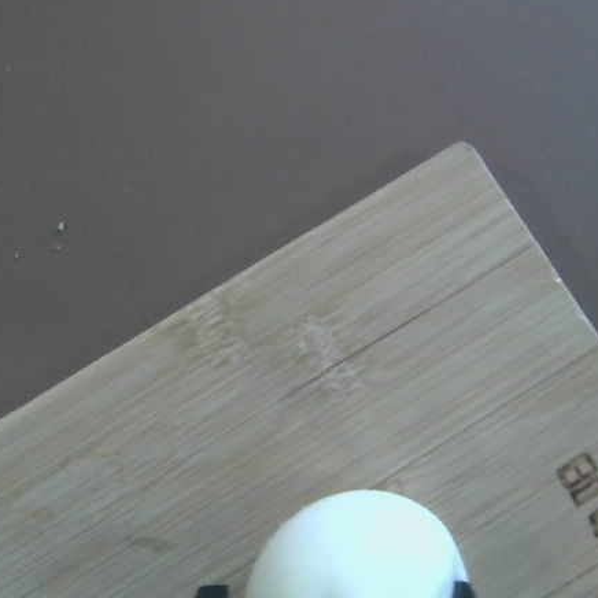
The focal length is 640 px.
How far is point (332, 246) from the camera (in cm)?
17.0
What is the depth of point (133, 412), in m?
0.166
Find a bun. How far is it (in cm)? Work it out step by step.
Location: (357, 543)
Opposite edges: (266, 543), (456, 543)
Apparent span = 456 - 266 = 190 px
Actual span ≈ 4.5 cm
Depth = focal length · actual span / apparent span = 640 · 4.5 / 190 = 15.2 cm
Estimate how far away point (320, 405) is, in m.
0.165
